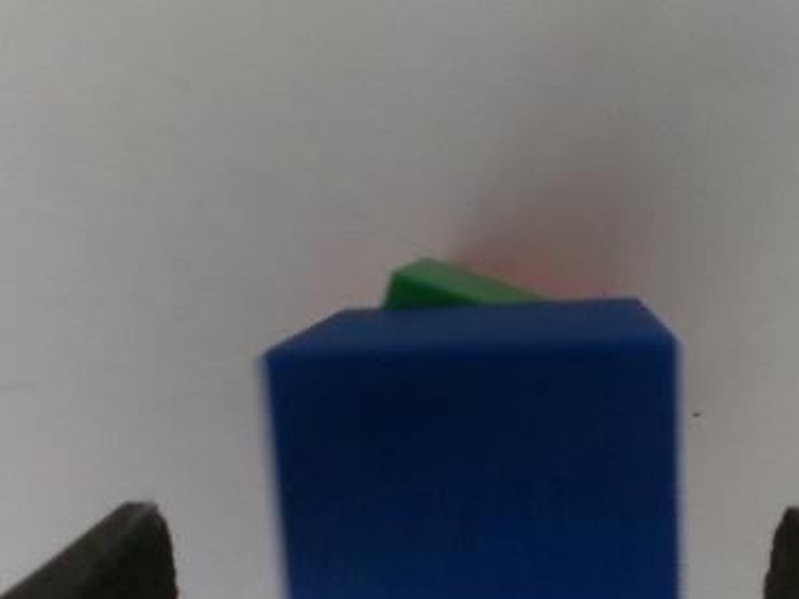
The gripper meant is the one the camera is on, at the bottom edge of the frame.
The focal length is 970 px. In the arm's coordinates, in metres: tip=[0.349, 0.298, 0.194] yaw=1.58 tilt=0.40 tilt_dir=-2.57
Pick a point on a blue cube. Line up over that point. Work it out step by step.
Blue cube: at (472, 423)
Spot straight below the gripper: (494, 531)
Gap right in the picture ~ -0.004 m
Gap up in the picture ~ 0.016 m
Picture right, in the arm's axes = (cos(yaw), sin(yaw)) = (cos(1.58), sin(1.58)) = (-0.009, 1.000)
Picture up, in the arm's axes = (-sin(yaw), cos(yaw)) = (-1.000, -0.009)
Move = gap right * picture right + gap up * picture up = -0.004 * (-0.009, 1.000) + 0.016 * (-1.000, -0.009) = (-0.016, -0.004) m
New position = tip + move = (0.349, 0.298) + (-0.016, -0.004) = (0.333, 0.294) m
Distance to move = sqrt((-0.016)**2 + (-0.004)**2) = 0.016 m
Lined up already (within 0.02 m)? 0.016 < 0.02, so yes
